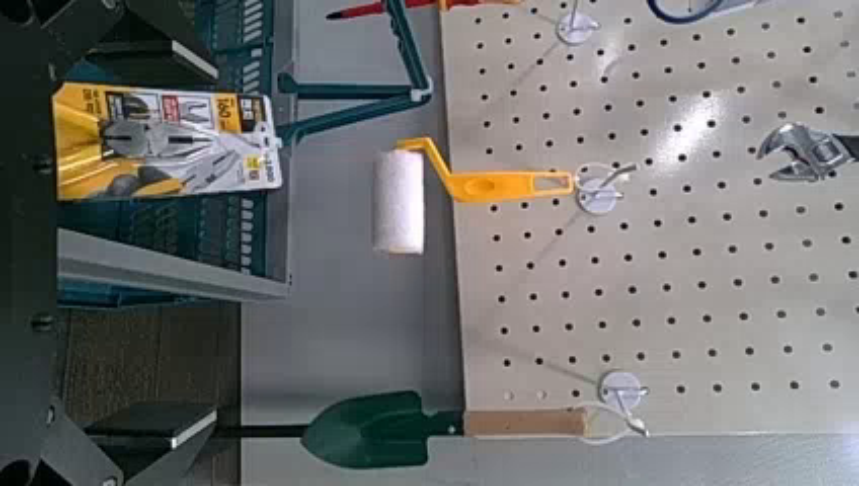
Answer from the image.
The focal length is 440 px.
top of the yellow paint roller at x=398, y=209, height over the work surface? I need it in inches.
5.5
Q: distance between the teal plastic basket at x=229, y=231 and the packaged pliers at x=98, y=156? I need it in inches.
3.7
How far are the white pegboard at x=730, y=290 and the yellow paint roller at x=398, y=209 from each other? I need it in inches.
11.5
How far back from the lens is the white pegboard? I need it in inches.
14.7
